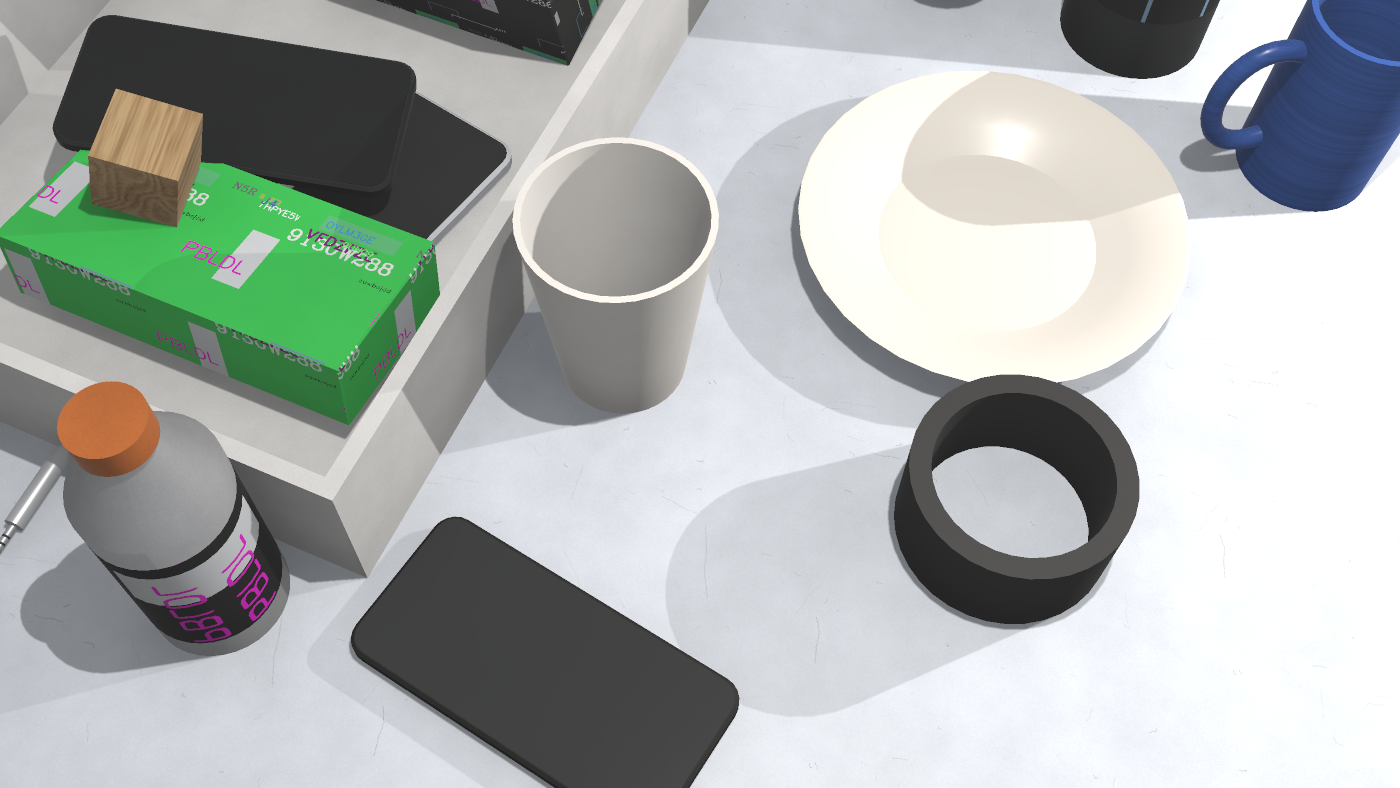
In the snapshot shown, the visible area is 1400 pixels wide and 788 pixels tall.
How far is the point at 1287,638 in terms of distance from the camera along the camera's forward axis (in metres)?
0.618

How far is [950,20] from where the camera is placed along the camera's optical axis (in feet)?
2.603

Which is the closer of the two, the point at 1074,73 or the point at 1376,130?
the point at 1376,130

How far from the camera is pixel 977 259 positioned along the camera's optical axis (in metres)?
0.709

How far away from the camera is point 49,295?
66.6cm

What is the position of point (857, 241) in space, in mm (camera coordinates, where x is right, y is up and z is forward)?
(76, 74, 707)

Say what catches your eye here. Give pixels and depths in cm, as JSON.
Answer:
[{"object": "box", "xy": [234, 281], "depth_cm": 63.7}]

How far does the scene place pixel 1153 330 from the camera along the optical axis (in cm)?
66.9

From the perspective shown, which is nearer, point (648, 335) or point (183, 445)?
point (183, 445)

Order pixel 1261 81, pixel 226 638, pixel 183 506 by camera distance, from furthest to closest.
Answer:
pixel 1261 81
pixel 226 638
pixel 183 506

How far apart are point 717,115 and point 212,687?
0.371 metres

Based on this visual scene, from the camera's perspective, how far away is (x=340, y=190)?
0.686 meters

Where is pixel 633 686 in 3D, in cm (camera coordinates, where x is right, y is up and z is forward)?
(-2.7, -11.9, 59.4)

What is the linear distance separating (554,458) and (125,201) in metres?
0.218

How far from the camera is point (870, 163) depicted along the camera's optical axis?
72.9 centimetres

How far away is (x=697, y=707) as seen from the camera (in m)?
0.590

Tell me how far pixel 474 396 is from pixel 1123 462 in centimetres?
28.7

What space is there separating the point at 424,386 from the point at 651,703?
0.160 meters
